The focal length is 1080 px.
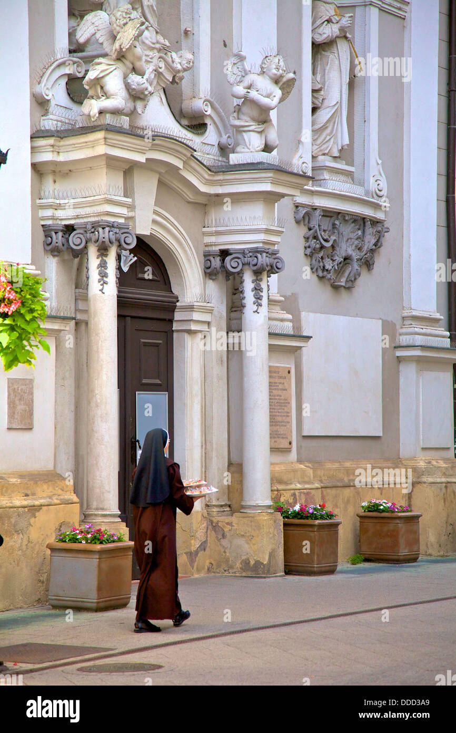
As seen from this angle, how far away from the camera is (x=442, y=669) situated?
7102 millimetres

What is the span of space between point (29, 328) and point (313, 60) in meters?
8.59

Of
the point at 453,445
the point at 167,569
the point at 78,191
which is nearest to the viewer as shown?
the point at 167,569

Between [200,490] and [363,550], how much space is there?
19.6 feet

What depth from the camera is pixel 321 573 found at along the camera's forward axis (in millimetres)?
12797

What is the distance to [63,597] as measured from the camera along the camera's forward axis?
1002 centimetres

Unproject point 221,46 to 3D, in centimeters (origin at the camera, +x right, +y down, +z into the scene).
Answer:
(-8, -403, 1360)

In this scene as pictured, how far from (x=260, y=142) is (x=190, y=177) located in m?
1.15

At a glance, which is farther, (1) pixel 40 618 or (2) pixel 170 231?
(2) pixel 170 231

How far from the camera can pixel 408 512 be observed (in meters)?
14.4

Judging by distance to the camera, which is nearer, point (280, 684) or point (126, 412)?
point (280, 684)

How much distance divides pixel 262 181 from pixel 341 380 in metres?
3.70

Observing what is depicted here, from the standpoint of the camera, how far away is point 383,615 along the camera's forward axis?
380 inches

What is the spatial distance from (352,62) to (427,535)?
698 centimetres

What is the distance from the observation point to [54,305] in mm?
11164

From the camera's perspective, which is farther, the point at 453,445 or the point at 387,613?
the point at 453,445

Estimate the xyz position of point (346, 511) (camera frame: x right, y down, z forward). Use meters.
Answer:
(1.62, 1.98, 14.75)

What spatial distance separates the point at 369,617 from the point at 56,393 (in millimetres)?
3966

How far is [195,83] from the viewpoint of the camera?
13.1 meters

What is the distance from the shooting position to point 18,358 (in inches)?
327

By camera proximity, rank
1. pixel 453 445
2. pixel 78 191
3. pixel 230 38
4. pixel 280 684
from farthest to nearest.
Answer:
pixel 453 445 → pixel 230 38 → pixel 78 191 → pixel 280 684

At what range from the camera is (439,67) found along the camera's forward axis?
17281 millimetres

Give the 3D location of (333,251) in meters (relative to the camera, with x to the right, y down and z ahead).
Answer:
(1.47, -1.60, 15.11)
